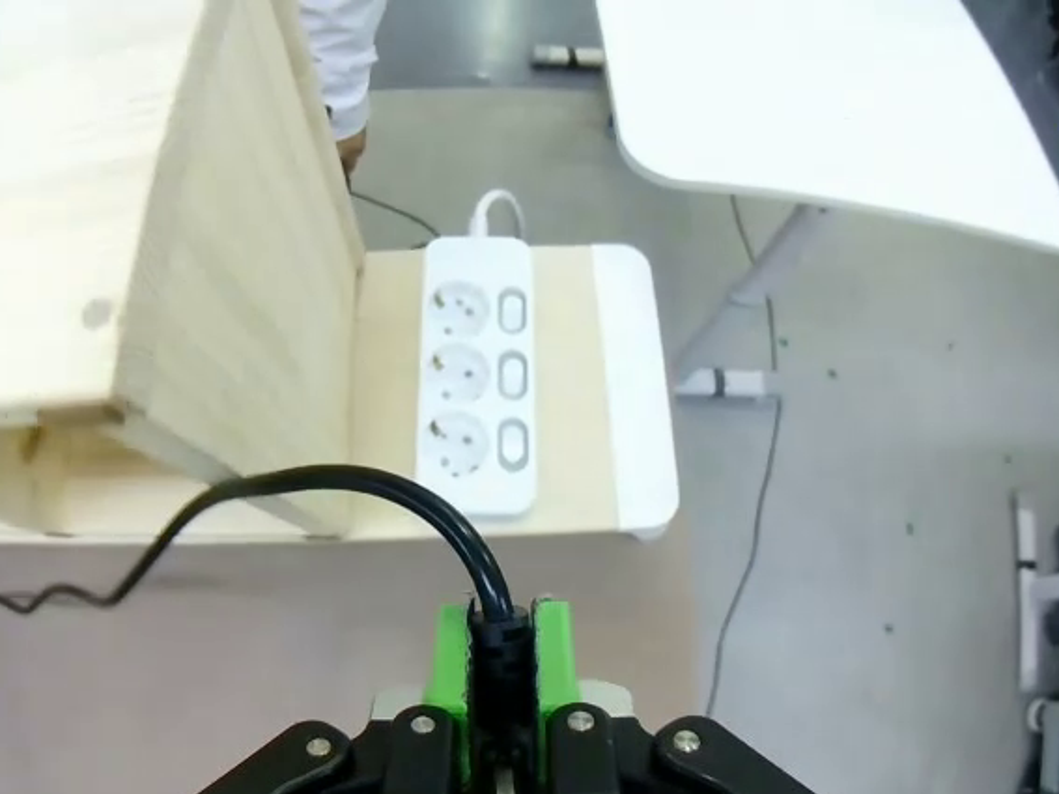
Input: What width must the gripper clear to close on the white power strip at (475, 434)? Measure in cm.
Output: 6.7cm.
